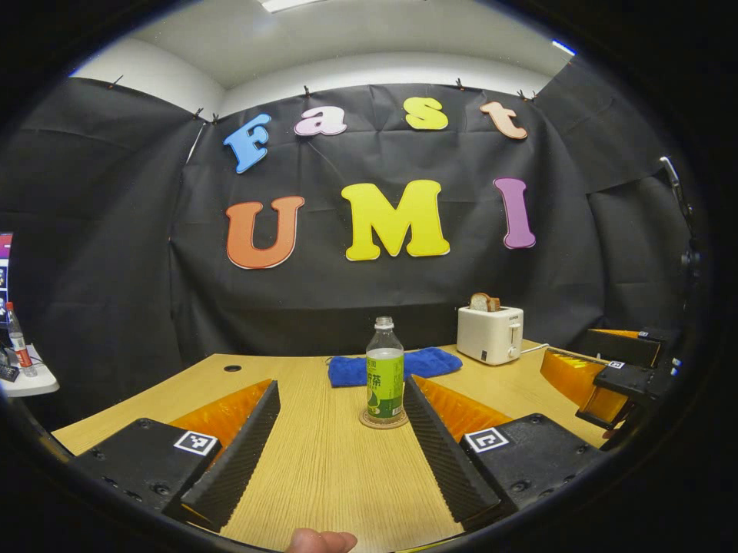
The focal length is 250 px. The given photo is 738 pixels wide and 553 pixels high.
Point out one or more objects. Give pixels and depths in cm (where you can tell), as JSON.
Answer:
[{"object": "clear water bottle", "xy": [384, 372]}, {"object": "white toaster", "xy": [490, 334], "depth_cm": 53.2}, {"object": "round coaster", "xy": [373, 425], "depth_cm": 31.4}]

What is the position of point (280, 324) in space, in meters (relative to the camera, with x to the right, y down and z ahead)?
(-0.274, 0.171, 0.714)

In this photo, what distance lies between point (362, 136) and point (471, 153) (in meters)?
0.425

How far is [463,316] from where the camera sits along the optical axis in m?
0.664

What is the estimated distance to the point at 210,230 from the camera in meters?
0.742

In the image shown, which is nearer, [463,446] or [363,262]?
[463,446]

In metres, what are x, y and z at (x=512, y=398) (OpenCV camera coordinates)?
(0.276, 0.249, 0.346)

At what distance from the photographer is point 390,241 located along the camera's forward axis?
2.459ft

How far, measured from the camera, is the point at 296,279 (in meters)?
0.727

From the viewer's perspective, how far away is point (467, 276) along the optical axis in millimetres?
745

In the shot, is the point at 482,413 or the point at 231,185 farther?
the point at 231,185

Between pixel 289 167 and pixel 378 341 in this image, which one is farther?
pixel 289 167

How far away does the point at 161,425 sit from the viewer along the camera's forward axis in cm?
5.2

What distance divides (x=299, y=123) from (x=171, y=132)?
2.017 feet

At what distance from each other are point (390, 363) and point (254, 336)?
1.872ft

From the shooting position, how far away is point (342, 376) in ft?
1.705

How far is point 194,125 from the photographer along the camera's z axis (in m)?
0.776

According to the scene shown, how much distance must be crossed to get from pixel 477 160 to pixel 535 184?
251 mm
